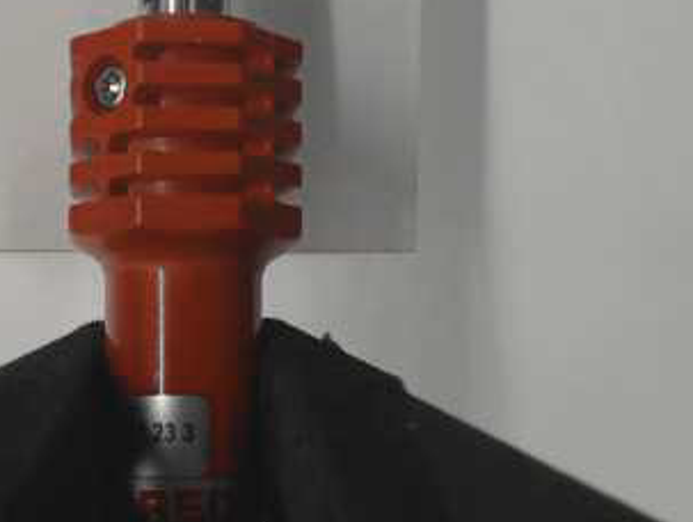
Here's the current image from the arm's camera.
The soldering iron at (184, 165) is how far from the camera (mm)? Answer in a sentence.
Seen from the camera, the soldering iron at (184, 165) lies at a depth of 145 millimetres.
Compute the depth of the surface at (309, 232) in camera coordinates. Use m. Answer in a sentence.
The camera is separated from the surface at (309, 232) by 0.190 metres.
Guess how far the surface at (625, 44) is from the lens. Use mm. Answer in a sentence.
In camera coordinates, the surface at (625, 44) has a depth of 212 millimetres.
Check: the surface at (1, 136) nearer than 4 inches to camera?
no
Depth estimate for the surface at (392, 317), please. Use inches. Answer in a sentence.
The range from the camera to the surface at (392, 317) is 8.1 inches.
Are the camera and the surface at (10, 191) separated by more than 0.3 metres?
no
